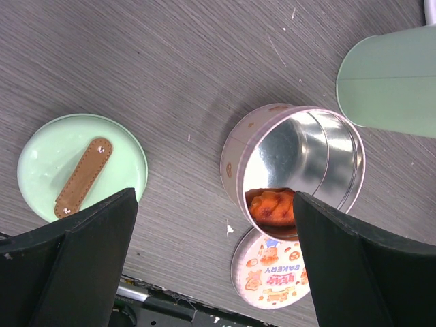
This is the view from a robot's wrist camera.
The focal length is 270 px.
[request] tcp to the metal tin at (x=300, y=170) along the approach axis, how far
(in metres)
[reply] Approximately 0.120 metres.
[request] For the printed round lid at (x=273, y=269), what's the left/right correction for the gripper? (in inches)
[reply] Right: 2.8 inches.
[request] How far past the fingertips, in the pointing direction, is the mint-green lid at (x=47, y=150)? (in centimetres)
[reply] Approximately 6.5 centimetres.
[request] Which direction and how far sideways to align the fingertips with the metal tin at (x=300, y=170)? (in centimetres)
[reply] Right: 10.2 centimetres.
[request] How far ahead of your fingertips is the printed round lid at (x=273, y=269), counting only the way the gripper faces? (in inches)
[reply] Approximately 1.2 inches.
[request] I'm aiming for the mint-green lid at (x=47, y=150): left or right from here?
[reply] Left.
